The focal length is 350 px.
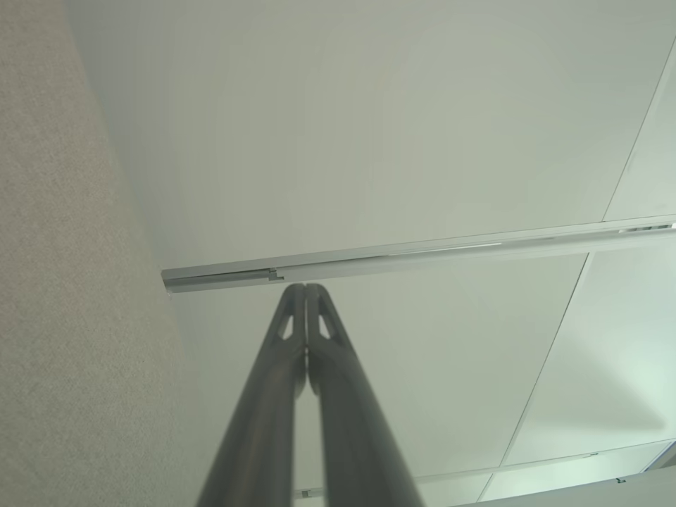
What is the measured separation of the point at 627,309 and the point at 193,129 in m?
1.177

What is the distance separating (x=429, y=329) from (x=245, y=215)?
1.840 feet

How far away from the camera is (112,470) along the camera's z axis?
0.755ft

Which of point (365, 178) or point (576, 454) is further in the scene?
point (576, 454)

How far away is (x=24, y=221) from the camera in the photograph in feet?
0.610

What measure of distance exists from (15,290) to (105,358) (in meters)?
0.097

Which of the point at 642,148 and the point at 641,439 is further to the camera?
the point at 641,439

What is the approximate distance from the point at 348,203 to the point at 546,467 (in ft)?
4.785

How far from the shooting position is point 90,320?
23.5 cm

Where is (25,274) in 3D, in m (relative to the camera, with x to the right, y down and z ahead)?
(-0.178, 0.011, 0.180)

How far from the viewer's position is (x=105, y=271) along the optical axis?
0.268m

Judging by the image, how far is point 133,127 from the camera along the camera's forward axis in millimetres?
555

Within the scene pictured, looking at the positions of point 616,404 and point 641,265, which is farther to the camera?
point 616,404

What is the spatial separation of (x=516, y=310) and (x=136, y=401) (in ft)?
3.004

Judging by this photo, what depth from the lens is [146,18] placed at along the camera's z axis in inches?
19.19

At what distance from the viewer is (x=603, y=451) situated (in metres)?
1.399

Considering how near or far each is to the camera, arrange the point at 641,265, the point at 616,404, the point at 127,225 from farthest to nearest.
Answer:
the point at 616,404 > the point at 641,265 > the point at 127,225

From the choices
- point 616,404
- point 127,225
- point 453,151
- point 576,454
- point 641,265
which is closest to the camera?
point 127,225

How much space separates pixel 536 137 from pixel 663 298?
0.685 meters

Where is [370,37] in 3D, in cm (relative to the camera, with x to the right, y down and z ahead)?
(5.1, -34.1, 56.1)

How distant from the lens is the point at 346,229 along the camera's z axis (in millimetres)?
735

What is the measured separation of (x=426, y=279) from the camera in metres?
0.842

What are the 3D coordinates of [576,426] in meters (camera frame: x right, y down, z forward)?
(0.870, 0.631, 1.269)
